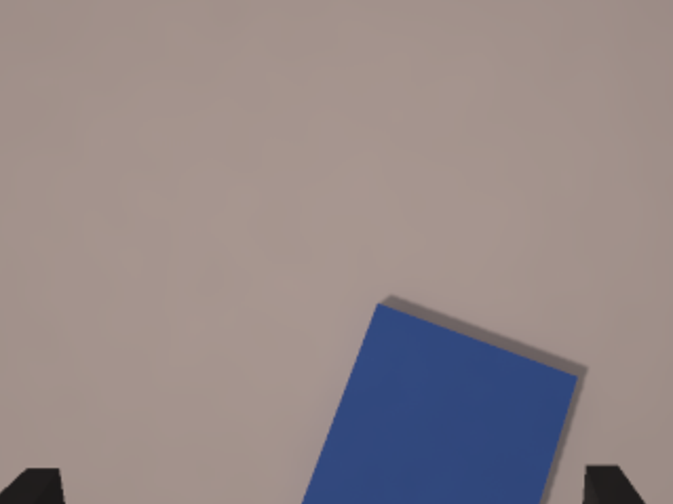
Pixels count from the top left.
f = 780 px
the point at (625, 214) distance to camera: 21.4 cm
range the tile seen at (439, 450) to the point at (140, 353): 8.3 cm
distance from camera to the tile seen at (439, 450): 20.3 cm
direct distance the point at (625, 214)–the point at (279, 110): 10.4 cm
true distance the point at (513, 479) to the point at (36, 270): 13.9 cm
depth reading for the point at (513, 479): 20.0 cm
